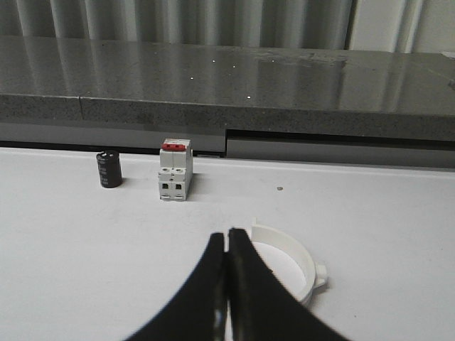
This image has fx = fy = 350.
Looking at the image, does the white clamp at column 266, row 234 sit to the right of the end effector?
yes
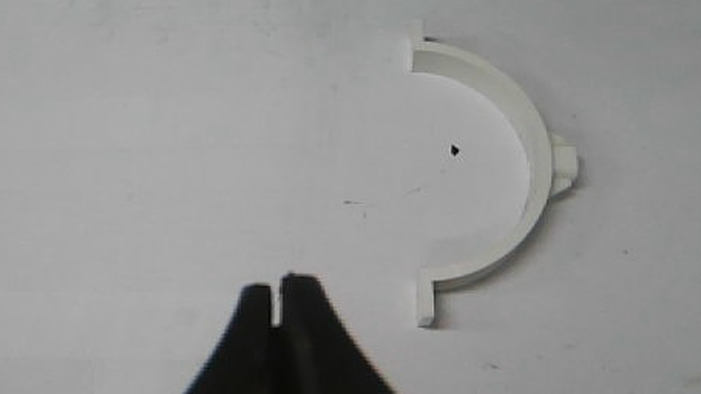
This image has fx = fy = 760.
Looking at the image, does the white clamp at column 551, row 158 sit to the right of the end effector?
yes
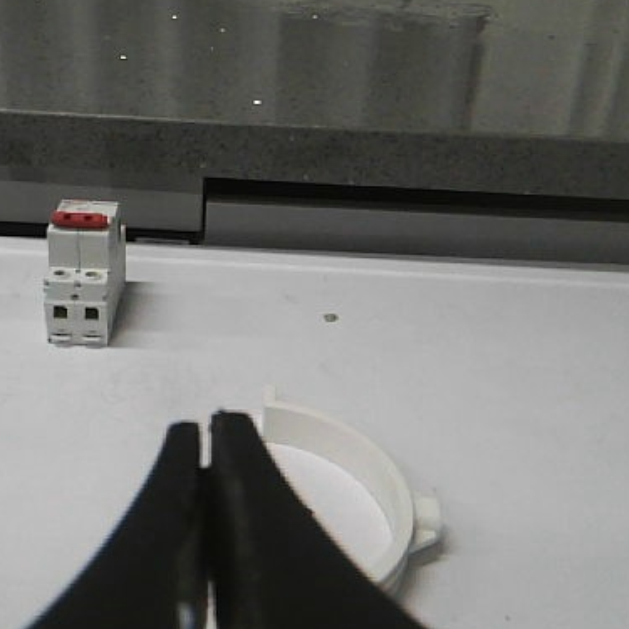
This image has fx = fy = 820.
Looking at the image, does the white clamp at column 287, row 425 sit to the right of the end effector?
yes
